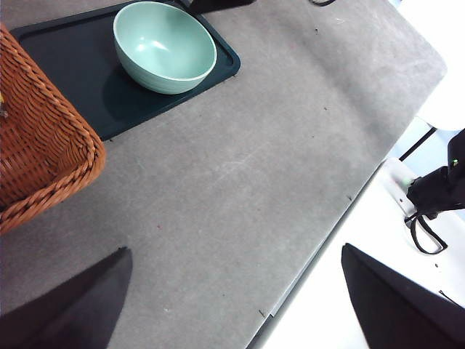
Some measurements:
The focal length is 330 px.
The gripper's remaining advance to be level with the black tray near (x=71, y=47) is 31.8 centimetres.
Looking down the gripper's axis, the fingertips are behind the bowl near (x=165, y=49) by 37.2 centimetres.
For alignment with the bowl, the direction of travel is left.
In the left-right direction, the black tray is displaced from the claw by 19.9 centimetres to the left.
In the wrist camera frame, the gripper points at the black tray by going up.
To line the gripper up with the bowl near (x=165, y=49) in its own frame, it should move 9.9 centimetres to the left and 7.4 centimetres up.
